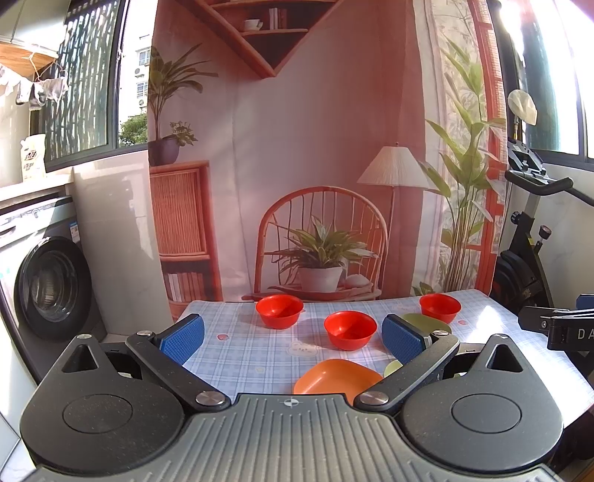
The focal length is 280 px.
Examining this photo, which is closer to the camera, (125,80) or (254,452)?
(254,452)

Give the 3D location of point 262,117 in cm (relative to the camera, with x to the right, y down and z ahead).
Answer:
(-8.2, -37.7, 72.6)

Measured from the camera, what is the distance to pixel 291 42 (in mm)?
648

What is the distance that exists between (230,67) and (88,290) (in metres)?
1.240

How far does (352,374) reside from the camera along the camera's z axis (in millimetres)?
477

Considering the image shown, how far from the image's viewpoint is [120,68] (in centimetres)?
105.5

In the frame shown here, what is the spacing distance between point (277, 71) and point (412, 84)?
0.414 meters

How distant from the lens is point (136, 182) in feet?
3.712

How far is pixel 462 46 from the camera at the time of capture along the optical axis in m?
0.631

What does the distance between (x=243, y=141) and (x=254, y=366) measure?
0.594 m

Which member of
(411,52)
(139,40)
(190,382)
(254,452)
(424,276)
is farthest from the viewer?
(139,40)

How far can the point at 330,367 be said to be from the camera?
1.622 ft

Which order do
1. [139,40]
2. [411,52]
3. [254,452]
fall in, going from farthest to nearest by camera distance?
[139,40] > [411,52] > [254,452]

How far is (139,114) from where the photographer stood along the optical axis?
1.174 meters

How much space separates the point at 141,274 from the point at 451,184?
1421 millimetres

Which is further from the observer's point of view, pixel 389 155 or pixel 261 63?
pixel 389 155

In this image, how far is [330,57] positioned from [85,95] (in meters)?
1.519

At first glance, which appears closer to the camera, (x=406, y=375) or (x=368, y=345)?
(x=406, y=375)

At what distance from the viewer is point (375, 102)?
2.334ft

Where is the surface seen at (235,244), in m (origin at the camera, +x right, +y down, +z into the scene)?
(-0.170, -0.019, 0.846)

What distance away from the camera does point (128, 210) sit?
1.168m

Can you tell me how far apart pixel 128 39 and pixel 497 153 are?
73.90 inches

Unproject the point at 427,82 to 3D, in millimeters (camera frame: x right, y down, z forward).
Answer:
(433, -532, 686)
